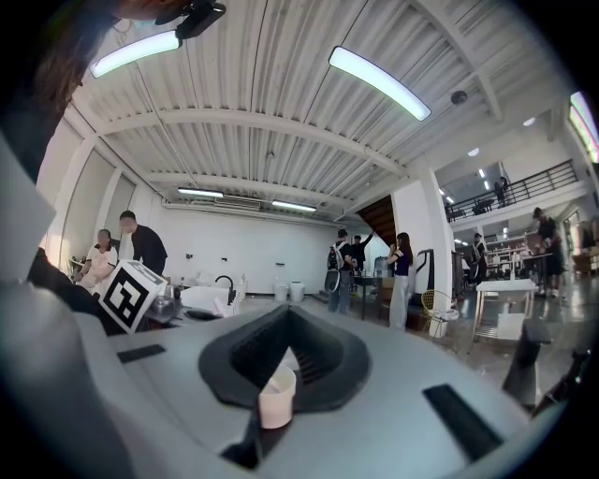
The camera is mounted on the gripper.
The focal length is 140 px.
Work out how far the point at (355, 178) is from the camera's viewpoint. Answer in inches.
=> 107 in.
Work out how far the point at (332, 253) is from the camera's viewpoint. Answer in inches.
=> 106 in.
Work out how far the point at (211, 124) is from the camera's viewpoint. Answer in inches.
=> 63 in.
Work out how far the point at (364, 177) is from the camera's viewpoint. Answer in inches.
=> 104 in.
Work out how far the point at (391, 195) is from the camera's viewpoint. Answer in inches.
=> 106 in.
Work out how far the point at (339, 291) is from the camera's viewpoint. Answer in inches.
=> 101 in.
